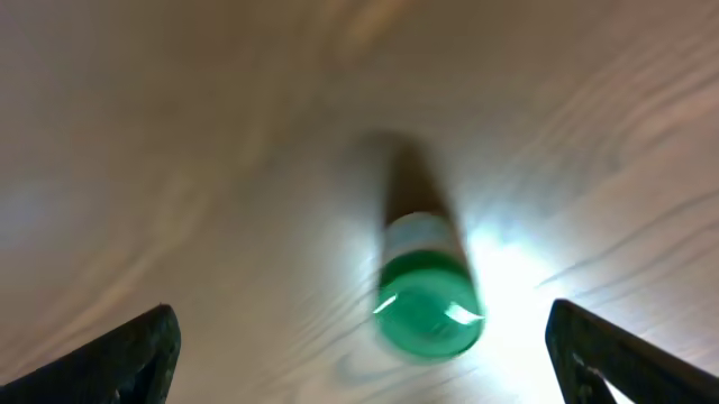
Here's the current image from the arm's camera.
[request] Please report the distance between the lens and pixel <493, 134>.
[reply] 25.0 cm.
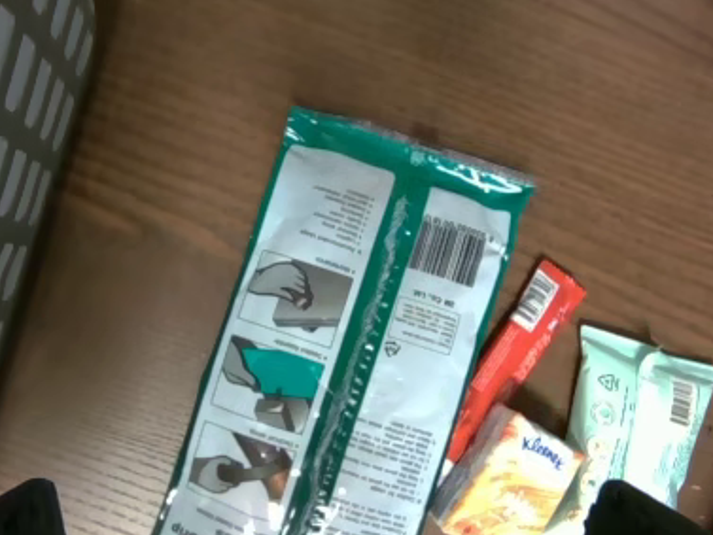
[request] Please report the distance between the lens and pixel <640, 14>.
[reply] 37.6 cm.
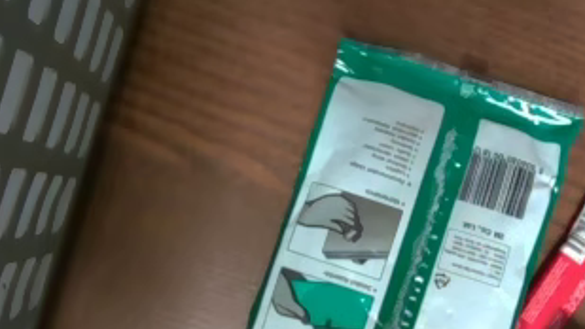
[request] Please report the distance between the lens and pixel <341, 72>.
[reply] 33.8 cm.
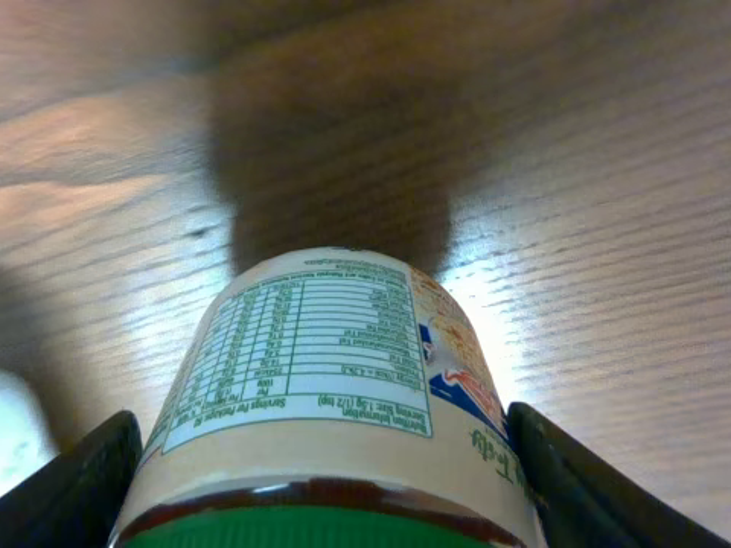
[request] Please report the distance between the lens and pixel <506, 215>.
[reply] 12.5 cm.
